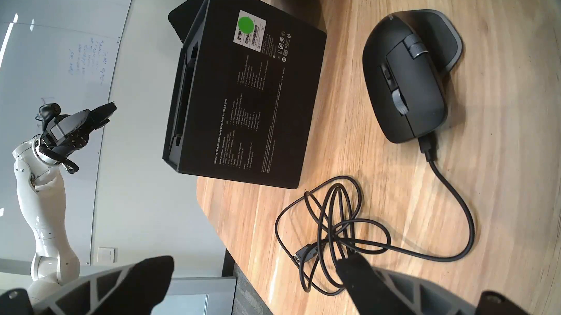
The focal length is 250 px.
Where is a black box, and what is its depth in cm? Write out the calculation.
Position in the image: (248, 103)
Opposite edges: (227, 180), (261, 2)
Span in pixels = √((261 − 227)² + (180 − 2)²) = 181 px
Real span ≈ 20.7 cm
Distance = focal length × real span / span in pixels = 250 × 20.7 / 181 = 28.6 cm
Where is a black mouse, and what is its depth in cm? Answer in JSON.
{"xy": [403, 85], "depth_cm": 16.7}
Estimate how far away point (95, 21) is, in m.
1.658
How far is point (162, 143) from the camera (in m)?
1.989
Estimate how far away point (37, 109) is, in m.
1.584
